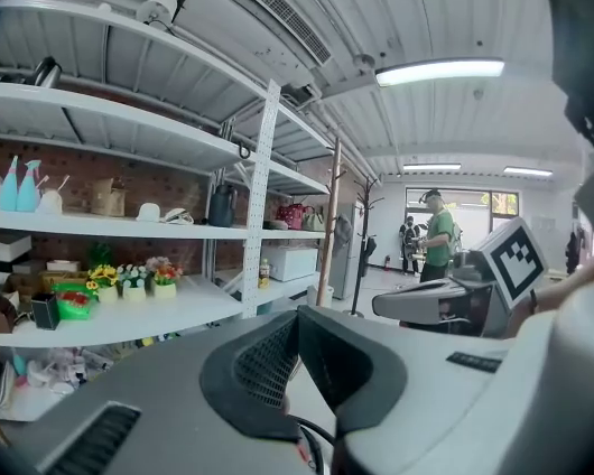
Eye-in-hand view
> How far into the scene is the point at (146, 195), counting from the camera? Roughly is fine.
3 ft, roughly.
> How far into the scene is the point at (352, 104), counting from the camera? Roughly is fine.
7 ft, roughly.
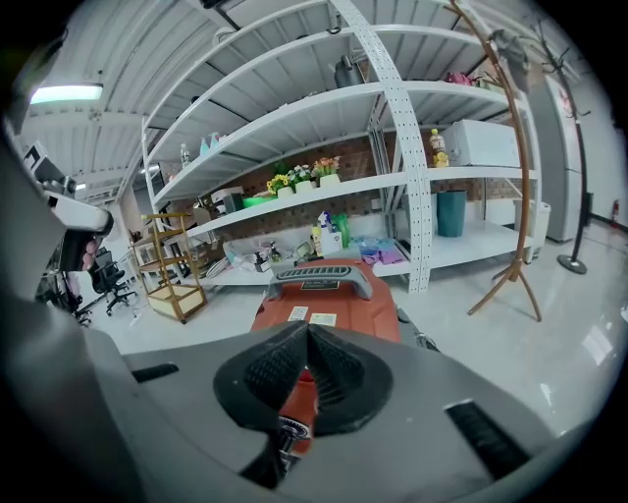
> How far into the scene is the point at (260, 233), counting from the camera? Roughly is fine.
5 ft, roughly.
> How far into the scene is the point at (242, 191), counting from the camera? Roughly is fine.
4 ft, roughly.
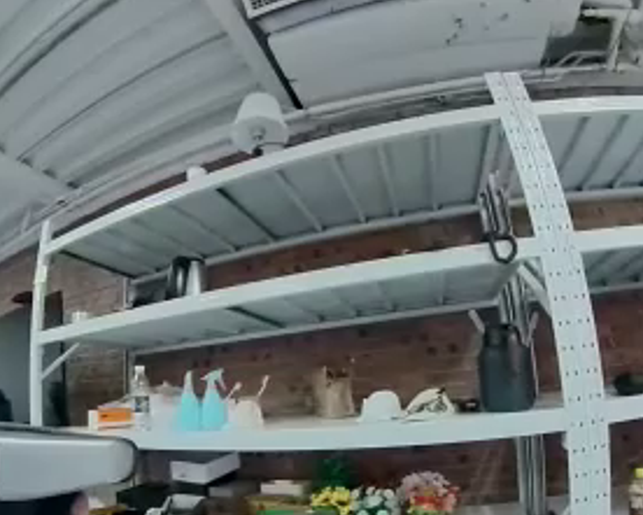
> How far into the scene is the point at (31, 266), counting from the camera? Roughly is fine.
9 ft, roughly.
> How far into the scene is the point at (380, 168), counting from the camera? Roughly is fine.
4 ft, roughly.
